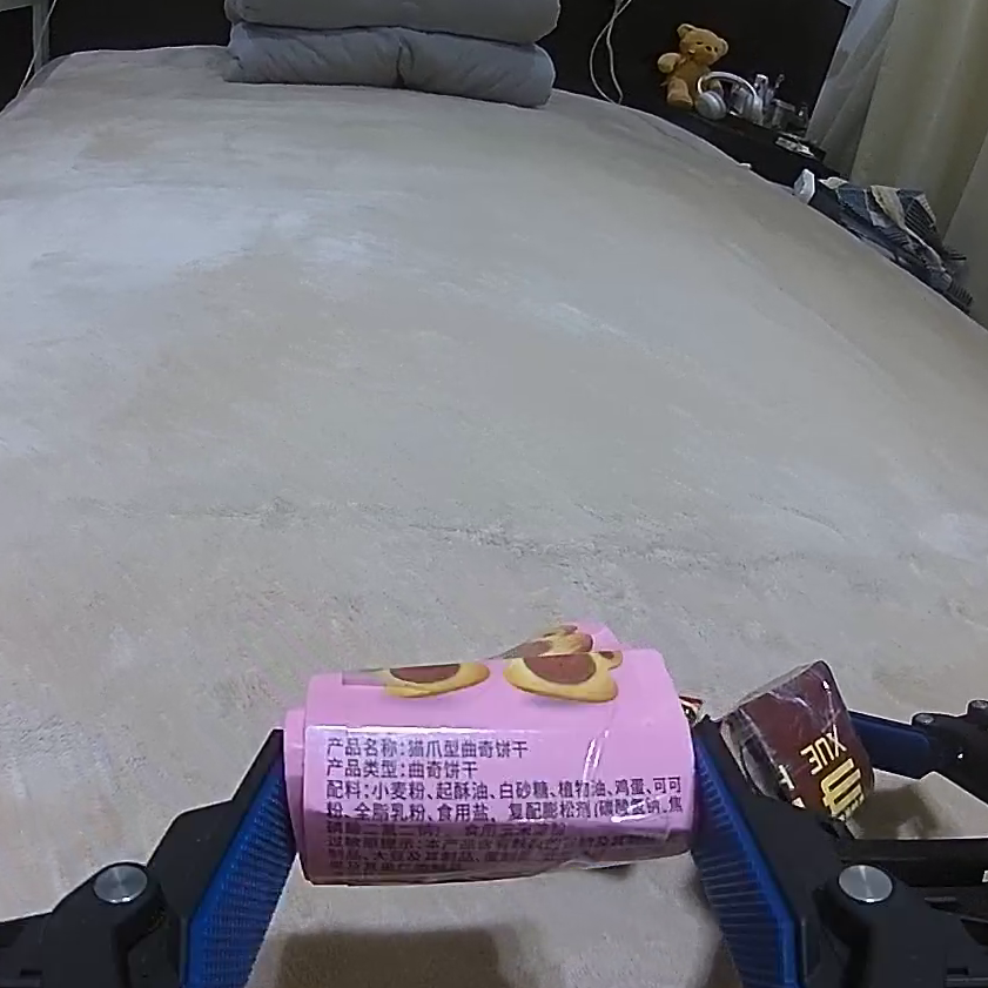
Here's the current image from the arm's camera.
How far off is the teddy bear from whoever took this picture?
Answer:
1.59 metres
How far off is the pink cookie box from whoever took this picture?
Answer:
0.10 metres
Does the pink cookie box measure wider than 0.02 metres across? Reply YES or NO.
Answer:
YES
